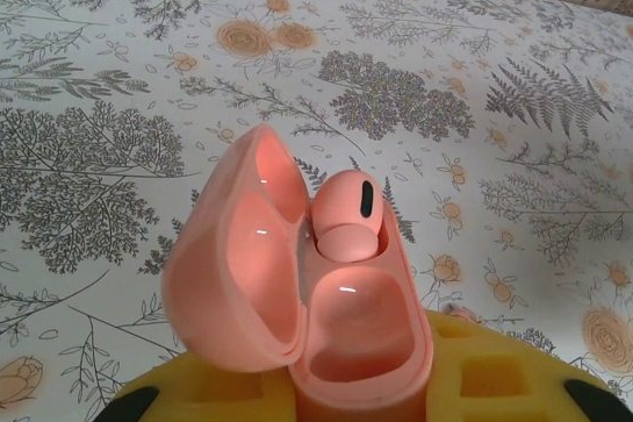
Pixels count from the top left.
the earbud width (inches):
0.6
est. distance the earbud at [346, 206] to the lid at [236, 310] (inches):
1.5
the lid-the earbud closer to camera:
lid
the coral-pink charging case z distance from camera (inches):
2.8
